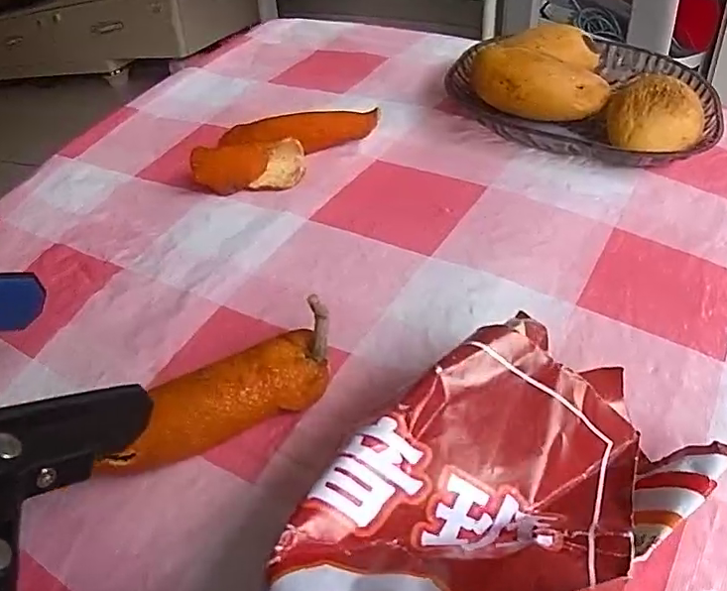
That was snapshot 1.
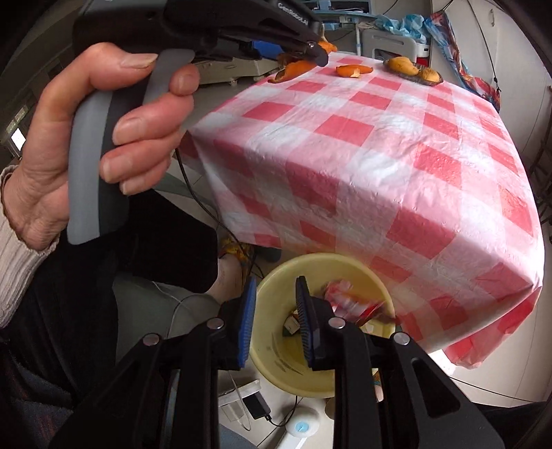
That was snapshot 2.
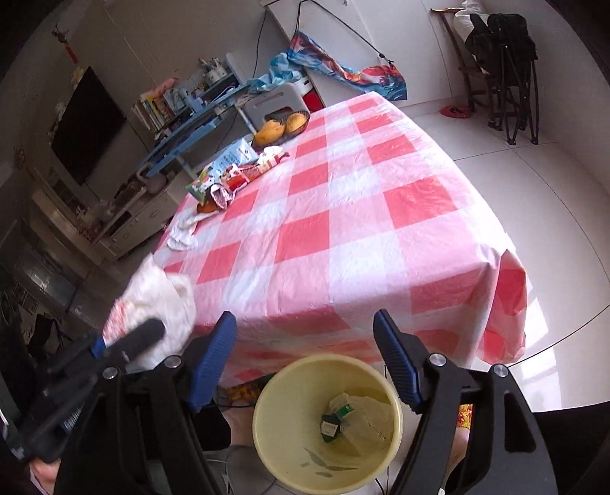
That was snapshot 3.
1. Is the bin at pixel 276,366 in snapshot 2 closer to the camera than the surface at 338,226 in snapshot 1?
No
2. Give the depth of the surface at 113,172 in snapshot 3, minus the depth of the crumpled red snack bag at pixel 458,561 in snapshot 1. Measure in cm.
148.9 centimetres
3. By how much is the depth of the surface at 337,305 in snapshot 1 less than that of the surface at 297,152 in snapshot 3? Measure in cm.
15.7 centimetres
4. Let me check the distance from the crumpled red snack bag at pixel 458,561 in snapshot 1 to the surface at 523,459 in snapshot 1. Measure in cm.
3.6 centimetres
